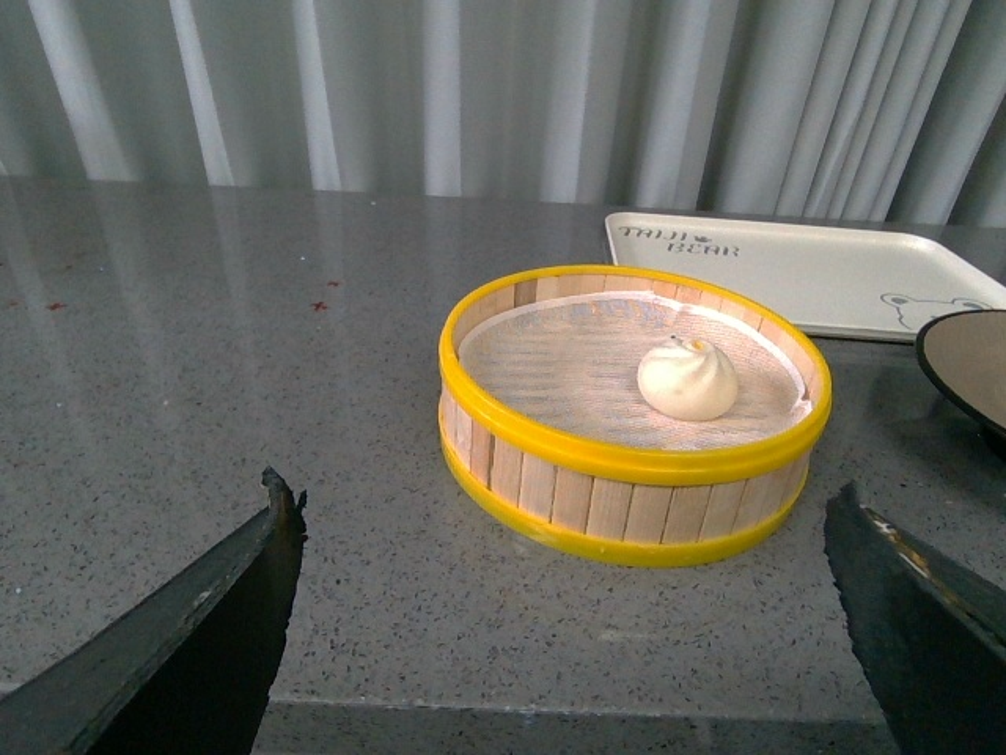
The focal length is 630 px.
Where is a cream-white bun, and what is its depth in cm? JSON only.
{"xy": [687, 379], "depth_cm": 34.7}
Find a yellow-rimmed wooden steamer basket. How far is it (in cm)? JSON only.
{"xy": [629, 504], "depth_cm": 27.9}
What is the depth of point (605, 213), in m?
0.779
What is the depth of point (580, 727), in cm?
23.5
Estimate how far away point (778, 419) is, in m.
0.343
